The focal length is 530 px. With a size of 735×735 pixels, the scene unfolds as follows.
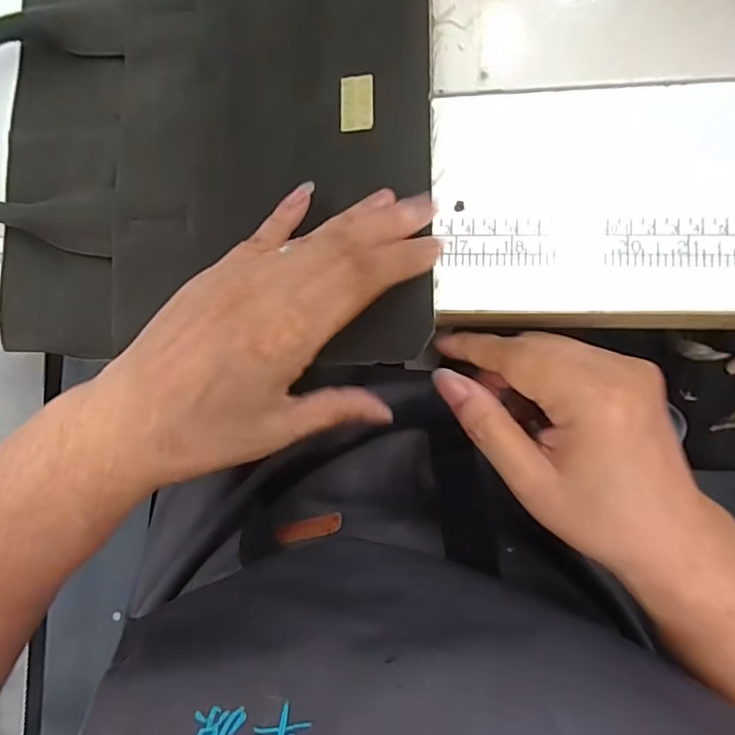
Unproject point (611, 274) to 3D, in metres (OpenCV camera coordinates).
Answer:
(0.109, -0.042, 0.249)

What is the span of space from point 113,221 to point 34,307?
0.207 ft

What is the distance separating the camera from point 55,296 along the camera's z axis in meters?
0.266

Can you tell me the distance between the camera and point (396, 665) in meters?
0.192

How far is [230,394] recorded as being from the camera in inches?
8.03

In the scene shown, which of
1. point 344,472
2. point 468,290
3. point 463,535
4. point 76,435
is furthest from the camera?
point 344,472

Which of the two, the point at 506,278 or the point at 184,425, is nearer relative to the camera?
the point at 184,425

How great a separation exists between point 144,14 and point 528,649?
0.351 m

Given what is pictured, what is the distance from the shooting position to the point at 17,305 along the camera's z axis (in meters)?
0.267

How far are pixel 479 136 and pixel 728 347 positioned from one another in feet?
0.872

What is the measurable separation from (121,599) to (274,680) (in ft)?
0.955

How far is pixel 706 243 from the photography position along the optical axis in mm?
247

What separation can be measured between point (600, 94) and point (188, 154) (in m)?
0.198

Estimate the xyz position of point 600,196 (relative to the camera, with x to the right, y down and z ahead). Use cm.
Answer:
(10.6, -7.8, 25.4)

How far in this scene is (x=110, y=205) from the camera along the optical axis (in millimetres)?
261

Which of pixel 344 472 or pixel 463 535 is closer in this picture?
pixel 463 535

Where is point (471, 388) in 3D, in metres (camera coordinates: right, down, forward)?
(0.046, 0.010, 0.246)

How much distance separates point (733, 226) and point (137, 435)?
0.270m

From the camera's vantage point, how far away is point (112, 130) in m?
0.265

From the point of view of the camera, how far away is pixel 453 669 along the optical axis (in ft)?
0.634

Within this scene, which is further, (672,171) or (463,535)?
(463,535)

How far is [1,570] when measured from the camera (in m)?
0.192

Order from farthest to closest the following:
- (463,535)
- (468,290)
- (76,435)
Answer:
(463,535) > (468,290) > (76,435)
